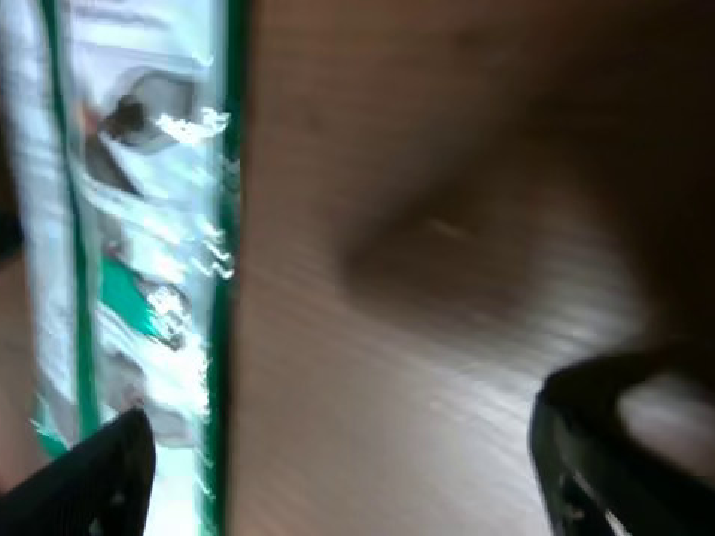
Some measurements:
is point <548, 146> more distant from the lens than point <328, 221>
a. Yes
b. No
b
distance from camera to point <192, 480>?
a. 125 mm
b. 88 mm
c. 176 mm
c
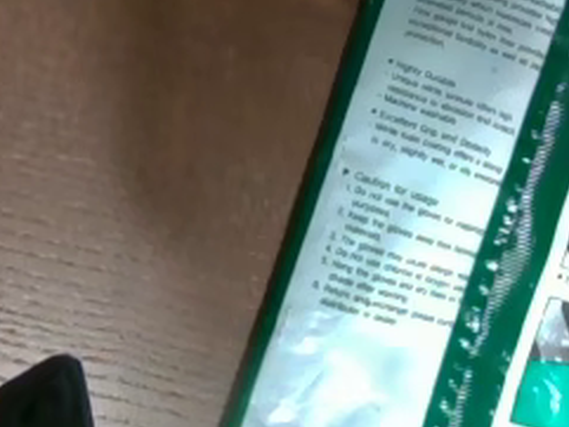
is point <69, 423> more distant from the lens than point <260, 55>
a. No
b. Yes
a
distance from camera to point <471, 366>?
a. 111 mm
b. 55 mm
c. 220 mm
c
